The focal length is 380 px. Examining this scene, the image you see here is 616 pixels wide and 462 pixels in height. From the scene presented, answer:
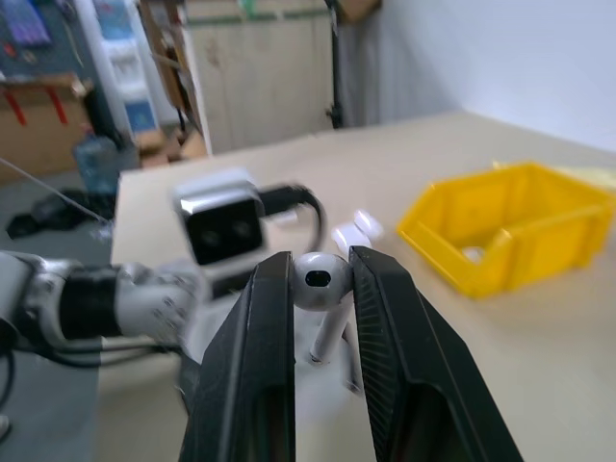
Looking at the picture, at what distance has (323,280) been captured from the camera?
0.097 metres

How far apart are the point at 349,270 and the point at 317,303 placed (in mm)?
12

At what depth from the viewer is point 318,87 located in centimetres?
107.0

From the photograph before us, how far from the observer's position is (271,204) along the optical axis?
8.75 inches

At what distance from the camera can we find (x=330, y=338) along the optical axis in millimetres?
120

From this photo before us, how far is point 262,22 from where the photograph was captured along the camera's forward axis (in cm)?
93.8

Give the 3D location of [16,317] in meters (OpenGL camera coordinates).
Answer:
(-0.197, -0.059, -0.257)

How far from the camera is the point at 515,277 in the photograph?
0.341 m

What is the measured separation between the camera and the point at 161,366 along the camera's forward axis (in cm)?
30.8

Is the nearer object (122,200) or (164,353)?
(164,353)

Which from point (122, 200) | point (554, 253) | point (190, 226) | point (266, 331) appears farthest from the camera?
point (122, 200)

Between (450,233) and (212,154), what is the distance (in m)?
0.781

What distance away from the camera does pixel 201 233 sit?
0.203m

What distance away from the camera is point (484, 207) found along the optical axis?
1.386ft

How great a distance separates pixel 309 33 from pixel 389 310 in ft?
3.486

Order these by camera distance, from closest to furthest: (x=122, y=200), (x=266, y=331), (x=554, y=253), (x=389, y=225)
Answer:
(x=266, y=331) → (x=554, y=253) → (x=389, y=225) → (x=122, y=200)

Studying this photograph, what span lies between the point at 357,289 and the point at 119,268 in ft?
0.815

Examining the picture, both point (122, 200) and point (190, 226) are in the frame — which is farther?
point (122, 200)

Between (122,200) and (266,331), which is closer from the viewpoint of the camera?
(266,331)

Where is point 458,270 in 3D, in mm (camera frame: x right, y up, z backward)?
(137, -36, -341)

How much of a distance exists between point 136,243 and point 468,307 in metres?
0.394

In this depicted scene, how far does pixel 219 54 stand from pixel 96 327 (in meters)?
0.838

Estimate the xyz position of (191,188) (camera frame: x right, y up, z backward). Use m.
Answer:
(-0.061, 0.023, -0.203)
